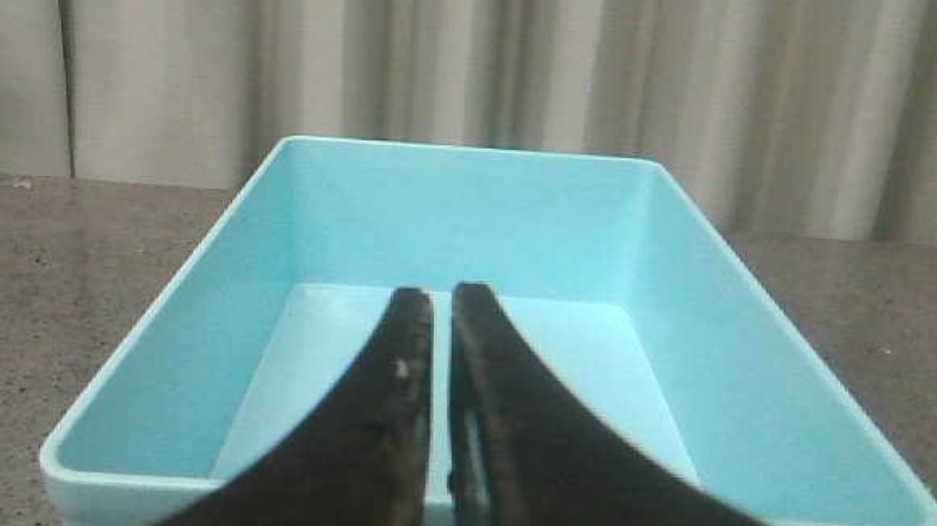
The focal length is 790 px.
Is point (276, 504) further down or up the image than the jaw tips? Down.
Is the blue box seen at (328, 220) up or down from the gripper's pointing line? Down.
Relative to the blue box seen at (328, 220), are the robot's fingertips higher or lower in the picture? Lower.
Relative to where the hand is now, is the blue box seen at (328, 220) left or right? Left.
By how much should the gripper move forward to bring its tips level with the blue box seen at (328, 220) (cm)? 36.5 centimetres.
